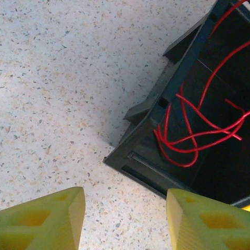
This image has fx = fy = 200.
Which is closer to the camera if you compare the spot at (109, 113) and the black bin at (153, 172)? the black bin at (153, 172)
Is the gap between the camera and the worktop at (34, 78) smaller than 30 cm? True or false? true
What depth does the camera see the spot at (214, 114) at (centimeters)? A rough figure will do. 25 cm
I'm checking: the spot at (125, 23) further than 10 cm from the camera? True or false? true
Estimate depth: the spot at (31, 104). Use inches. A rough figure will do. 8 in
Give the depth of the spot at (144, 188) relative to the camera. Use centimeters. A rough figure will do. 22 cm
